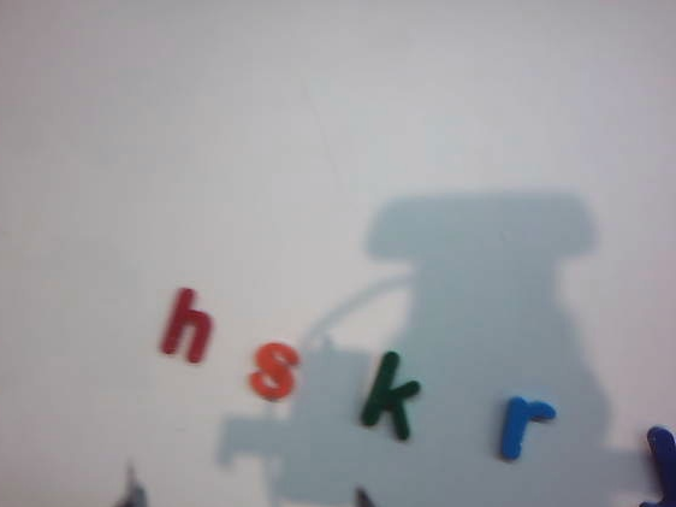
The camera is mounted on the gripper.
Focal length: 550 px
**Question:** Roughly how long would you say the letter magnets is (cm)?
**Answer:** 2.6 cm

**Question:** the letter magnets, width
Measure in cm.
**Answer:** 1.7 cm

